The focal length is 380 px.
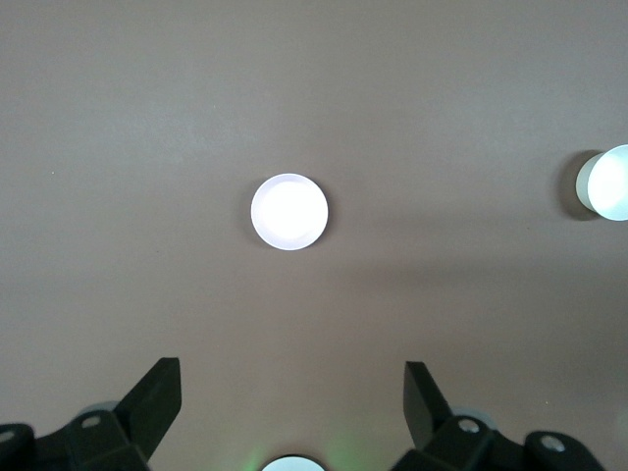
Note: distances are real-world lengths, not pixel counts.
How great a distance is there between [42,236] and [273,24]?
513 millimetres

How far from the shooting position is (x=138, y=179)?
0.618m

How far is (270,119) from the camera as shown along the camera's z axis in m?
0.608

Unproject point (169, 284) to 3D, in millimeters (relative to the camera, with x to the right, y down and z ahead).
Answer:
(-253, 76, 649)

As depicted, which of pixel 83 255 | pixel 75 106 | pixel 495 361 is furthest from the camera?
pixel 495 361

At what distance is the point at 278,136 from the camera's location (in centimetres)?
61.3

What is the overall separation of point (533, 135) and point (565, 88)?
0.287 ft

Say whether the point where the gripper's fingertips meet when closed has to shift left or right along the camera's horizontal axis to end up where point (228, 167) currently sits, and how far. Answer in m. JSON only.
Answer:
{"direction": "left", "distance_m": 0.135}

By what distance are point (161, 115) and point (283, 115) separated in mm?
194

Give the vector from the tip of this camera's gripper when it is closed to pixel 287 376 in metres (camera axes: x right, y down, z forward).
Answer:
(-0.044, 0.183, 0.517)

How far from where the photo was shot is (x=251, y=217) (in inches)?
24.82

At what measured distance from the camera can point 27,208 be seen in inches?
24.47

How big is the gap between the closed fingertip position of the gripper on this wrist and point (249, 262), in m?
0.494

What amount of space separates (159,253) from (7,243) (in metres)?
0.253

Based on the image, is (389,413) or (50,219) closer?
(50,219)

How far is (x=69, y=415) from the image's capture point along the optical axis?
0.683 m

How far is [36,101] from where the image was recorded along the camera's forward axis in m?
0.594

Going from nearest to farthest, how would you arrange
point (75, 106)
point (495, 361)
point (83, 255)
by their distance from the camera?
point (75, 106) < point (83, 255) < point (495, 361)

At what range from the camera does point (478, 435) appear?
102 mm

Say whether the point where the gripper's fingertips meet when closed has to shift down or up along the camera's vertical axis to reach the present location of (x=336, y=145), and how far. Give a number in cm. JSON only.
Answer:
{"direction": "up", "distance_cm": 21.5}

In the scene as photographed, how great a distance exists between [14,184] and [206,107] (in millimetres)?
341

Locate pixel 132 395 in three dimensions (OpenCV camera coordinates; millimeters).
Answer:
(-59, 50, 120)

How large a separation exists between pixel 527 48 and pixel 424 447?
0.687 metres

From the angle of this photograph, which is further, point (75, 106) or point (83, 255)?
point (83, 255)

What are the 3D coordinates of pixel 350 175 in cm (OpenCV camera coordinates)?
(5.5, -10.6, 62.6)

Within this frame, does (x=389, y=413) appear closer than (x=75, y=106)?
No

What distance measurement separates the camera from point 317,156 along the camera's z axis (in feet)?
2.035
